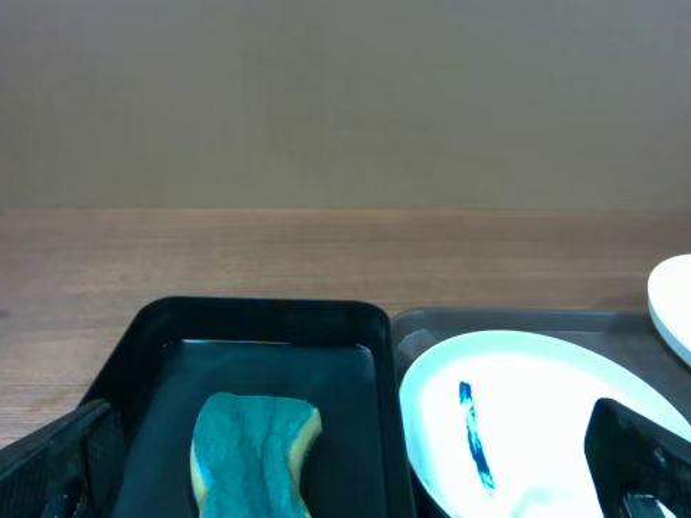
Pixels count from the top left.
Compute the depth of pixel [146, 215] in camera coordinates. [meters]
0.588 m
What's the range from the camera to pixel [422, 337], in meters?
0.388 m
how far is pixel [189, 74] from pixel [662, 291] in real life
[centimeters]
52.0 cm
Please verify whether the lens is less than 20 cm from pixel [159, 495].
no
